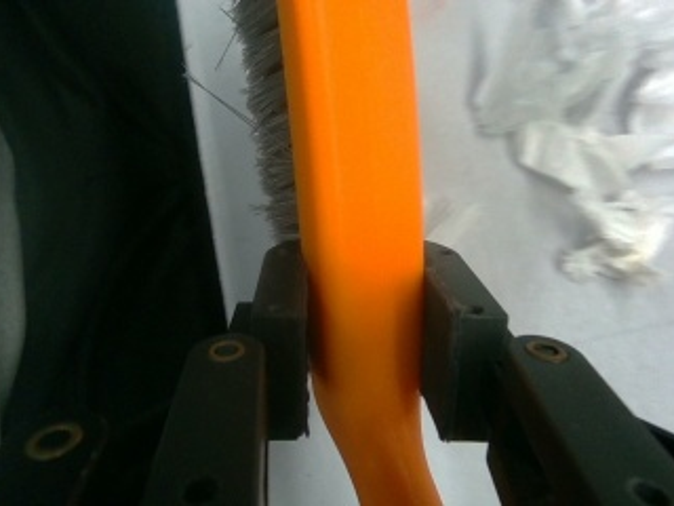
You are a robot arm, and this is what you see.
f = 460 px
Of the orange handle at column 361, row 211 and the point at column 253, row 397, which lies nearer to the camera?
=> the point at column 253, row 397
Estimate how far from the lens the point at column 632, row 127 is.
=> approximately 7.7 inches
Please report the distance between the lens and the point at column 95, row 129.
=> approximately 8.0 inches
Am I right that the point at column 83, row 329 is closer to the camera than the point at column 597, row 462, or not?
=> no
